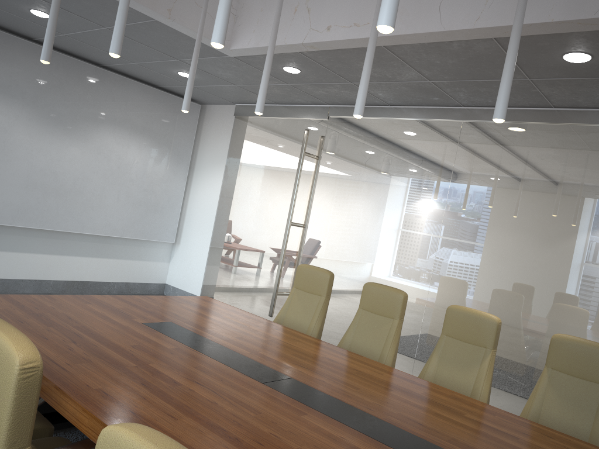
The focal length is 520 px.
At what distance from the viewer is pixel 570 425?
345 cm

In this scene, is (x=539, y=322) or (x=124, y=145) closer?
(x=539, y=322)

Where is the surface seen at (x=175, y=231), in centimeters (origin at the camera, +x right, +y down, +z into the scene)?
(-218, 13, 913)

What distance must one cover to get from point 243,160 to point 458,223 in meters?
3.80

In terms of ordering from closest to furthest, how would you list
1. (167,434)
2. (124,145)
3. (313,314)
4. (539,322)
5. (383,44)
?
(167,434) < (383,44) < (313,314) < (539,322) < (124,145)

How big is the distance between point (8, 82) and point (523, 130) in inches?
252

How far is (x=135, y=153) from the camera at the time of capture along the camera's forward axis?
8.29m

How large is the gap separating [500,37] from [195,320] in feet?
10.6

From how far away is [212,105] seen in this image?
30.0ft

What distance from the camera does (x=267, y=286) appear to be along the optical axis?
7.80 meters

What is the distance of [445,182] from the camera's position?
620 cm

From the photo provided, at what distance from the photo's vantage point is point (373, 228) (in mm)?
6755

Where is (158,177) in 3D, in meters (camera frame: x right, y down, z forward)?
(-2.37, -0.79, 8.69)

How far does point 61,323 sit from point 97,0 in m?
3.23

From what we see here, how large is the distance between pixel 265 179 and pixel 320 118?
1.31 metres

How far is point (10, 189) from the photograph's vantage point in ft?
22.9

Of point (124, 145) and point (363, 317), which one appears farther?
point (124, 145)

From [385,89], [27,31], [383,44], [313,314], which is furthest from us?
[27,31]

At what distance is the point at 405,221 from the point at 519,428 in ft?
12.1

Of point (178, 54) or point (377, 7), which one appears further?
point (178, 54)

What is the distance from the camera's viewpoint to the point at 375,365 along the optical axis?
12.5ft

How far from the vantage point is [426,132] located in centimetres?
643

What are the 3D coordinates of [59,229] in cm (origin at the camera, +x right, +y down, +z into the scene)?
(-350, 7, 756)
